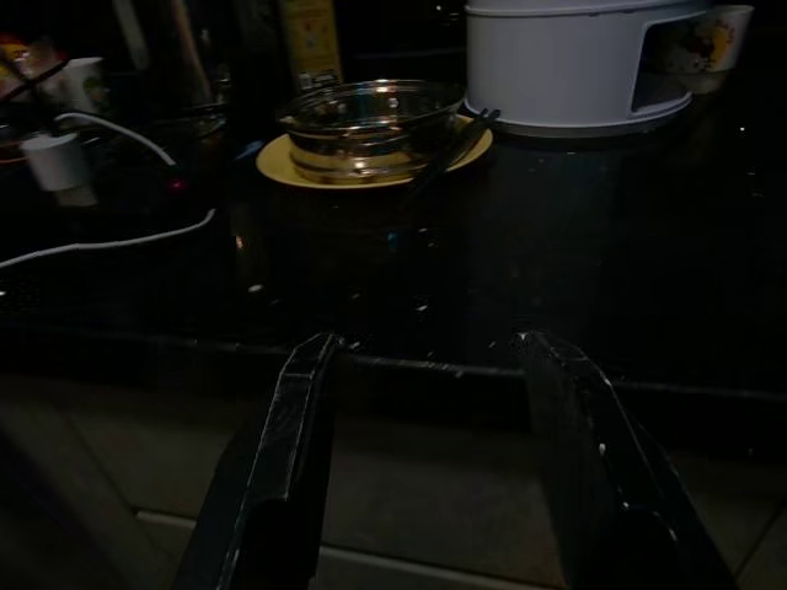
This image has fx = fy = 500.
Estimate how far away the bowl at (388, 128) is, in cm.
43.3
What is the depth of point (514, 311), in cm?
27.0
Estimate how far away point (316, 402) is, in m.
0.08
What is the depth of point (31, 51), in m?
0.68
